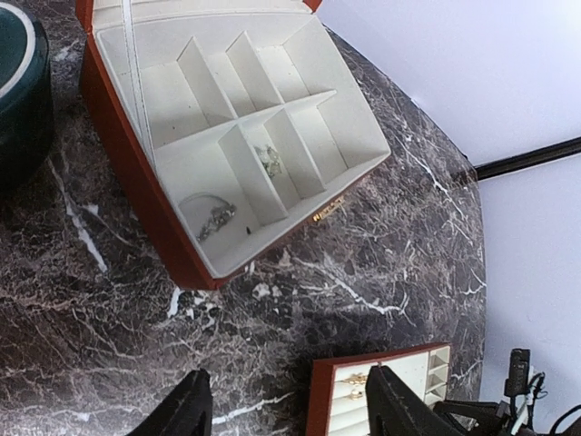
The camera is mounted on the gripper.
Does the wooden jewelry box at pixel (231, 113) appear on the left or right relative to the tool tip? That's left.
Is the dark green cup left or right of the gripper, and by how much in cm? About 13.2 centimetres left.
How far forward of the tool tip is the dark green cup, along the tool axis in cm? The dark green cup: 6.2 centimetres.
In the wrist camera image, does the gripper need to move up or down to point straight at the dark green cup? In the picture, up.
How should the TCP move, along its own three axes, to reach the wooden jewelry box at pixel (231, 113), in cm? It's 4.2 centimetres left, 6.9 centimetres up and 16.9 centimetres forward in the gripper's frame.
